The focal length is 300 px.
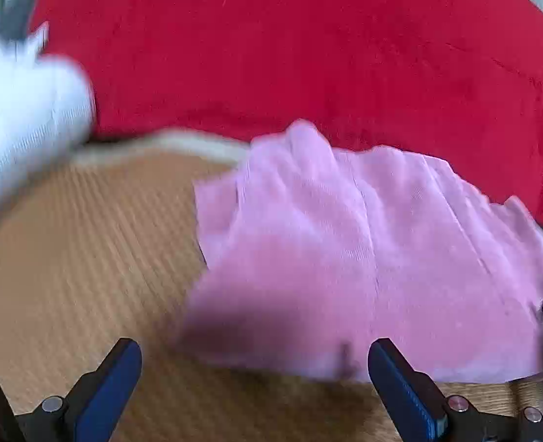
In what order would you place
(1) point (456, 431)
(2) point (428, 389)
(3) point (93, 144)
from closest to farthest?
(1) point (456, 431) < (2) point (428, 389) < (3) point (93, 144)

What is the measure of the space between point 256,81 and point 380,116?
198mm

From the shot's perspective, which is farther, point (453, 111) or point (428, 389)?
point (453, 111)

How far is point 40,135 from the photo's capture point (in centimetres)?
28.4

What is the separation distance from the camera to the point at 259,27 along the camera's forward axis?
0.427m

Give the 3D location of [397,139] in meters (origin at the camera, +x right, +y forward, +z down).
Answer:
(0.198, 0.432, -0.132)

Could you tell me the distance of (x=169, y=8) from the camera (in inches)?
16.67

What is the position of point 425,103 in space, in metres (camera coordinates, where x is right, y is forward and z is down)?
(0.257, 0.430, -0.202)

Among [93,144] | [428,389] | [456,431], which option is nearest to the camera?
[456,431]

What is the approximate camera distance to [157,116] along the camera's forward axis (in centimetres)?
42.0

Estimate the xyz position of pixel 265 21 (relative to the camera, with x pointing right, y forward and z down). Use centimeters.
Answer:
(-0.3, 42.6, -33.8)

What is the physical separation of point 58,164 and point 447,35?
2.243ft

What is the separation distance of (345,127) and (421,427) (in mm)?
424

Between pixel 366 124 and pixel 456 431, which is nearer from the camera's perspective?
pixel 456 431

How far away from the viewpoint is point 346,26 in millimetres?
428

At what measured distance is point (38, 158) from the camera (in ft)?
0.946

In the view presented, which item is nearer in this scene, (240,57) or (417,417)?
(417,417)

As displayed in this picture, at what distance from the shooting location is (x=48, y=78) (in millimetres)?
325

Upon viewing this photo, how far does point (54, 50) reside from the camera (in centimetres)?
42.5

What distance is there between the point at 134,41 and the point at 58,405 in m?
0.555

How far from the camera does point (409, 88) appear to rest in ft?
1.413

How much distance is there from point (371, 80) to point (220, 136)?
10.13 inches

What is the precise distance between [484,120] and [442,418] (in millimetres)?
553
